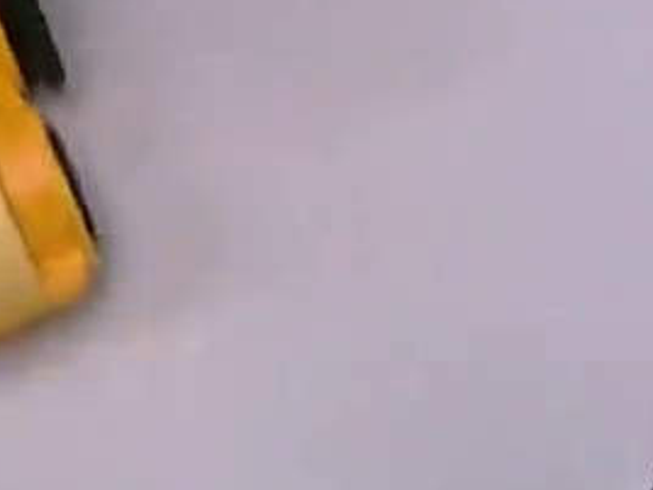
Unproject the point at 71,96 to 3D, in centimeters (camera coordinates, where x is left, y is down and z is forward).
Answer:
(6.0, -3.5, 21.8)

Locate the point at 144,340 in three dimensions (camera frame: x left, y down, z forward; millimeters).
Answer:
(37, 19, 194)

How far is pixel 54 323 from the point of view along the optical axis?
195 millimetres

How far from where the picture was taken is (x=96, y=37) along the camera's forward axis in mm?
225

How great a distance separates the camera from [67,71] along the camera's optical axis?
0.724ft

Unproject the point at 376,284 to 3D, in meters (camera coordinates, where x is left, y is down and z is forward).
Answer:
(-0.010, 0.007, 0.200)

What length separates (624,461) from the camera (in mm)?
186

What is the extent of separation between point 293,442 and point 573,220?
0.074 metres

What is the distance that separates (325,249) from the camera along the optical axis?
20.3 centimetres

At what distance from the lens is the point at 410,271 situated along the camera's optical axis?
0.201 metres

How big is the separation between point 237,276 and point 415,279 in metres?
0.036

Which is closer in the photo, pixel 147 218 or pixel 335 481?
pixel 335 481

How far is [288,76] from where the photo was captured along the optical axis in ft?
0.723

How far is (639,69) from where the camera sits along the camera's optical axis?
221 mm

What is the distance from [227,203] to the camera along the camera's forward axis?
207 millimetres

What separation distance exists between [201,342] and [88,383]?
2.4 centimetres

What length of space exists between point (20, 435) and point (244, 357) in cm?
4.6

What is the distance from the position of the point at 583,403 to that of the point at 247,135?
0.288 feet
